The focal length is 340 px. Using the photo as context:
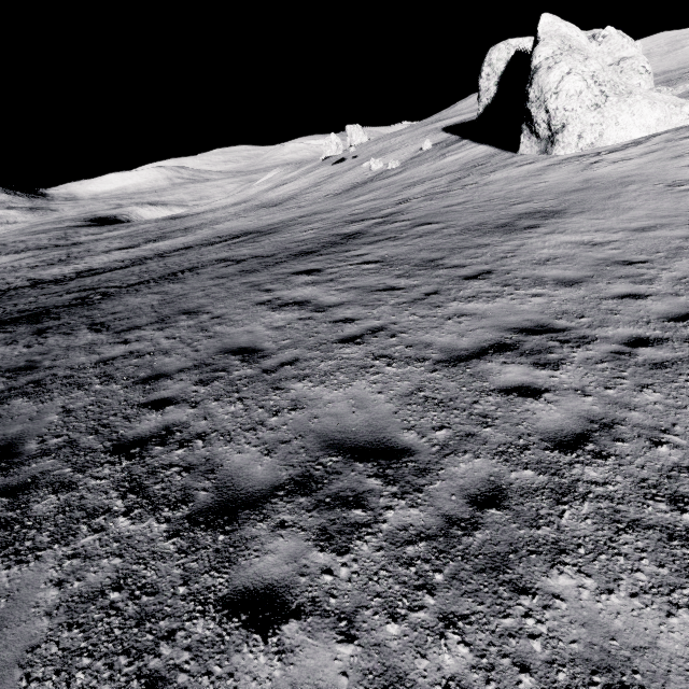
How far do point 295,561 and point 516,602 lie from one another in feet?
6.07

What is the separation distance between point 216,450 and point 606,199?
15464 mm

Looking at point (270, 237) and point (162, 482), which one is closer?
point (162, 482)

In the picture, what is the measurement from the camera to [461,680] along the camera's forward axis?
2311 mm

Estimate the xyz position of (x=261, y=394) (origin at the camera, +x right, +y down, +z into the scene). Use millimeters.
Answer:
(-1378, 827, 5691)

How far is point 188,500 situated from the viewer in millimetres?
3969

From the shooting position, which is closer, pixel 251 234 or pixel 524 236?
pixel 524 236

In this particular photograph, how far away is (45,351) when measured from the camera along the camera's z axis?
9.38 meters

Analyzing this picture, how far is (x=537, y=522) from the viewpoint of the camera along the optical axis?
3.20 m

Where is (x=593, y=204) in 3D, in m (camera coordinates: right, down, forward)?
(9.12, -5.14, 12.60)

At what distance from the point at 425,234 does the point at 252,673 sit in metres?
13.7

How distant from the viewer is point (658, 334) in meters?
5.66

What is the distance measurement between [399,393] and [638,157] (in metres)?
19.5

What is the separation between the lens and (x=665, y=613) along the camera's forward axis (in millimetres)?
2512

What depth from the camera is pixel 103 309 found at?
13.0m

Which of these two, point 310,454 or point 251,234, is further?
point 251,234

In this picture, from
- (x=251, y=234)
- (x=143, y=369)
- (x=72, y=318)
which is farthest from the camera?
(x=251, y=234)

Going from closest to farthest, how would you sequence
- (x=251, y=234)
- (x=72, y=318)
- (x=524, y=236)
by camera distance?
(x=524, y=236) < (x=72, y=318) < (x=251, y=234)

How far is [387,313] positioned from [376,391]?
2.97 m

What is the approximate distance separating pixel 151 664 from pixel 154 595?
1.77 ft

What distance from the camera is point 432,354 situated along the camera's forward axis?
239 inches

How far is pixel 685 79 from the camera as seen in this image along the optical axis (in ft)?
82.2

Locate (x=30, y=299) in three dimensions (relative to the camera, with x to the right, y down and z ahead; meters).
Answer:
(-17.56, -2.50, 19.28)
